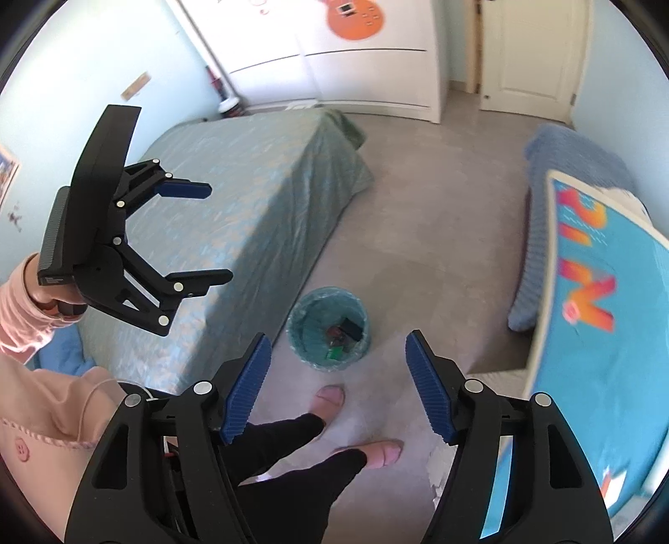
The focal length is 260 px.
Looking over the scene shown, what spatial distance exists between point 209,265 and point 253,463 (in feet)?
1.789

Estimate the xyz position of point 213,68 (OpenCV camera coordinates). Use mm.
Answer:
(-996, -1637, 1380)

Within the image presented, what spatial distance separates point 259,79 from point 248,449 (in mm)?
2201

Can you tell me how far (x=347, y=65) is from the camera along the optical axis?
1.194 m

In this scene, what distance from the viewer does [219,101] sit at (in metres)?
1.693

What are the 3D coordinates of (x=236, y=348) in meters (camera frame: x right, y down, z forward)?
(-0.339, 0.253, 0.787)

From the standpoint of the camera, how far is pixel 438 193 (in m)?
1.114

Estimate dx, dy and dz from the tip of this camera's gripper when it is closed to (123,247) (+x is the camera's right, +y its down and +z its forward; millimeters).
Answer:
(-150, -54, 3)

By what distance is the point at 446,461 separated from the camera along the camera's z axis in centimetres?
47.1

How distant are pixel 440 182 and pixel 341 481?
1.268 meters

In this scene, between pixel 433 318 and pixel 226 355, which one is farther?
pixel 433 318

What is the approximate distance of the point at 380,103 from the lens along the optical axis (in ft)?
4.506

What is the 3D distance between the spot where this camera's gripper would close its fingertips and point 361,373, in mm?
844

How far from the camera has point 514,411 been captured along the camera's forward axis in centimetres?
6.6

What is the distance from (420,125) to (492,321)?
1201 mm

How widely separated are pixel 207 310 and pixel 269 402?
514mm

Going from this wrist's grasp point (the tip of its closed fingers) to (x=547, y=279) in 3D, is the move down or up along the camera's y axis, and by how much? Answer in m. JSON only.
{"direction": "up", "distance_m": 0.030}

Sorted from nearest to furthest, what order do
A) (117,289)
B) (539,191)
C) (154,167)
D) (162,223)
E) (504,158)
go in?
(117,289)
(154,167)
(539,191)
(162,223)
(504,158)

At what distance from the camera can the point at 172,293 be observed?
0.146m

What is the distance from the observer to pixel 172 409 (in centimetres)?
6.5

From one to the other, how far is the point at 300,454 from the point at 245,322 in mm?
578

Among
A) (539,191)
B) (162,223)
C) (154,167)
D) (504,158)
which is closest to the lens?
(154,167)

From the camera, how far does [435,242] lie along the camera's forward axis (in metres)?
1.026

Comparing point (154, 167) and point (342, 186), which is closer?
point (154, 167)

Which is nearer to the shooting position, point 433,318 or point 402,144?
point 433,318

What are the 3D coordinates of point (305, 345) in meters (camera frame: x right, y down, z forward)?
(-0.102, 0.232, 0.796)

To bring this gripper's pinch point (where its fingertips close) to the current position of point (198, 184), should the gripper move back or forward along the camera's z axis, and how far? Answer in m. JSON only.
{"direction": "forward", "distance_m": 0.082}
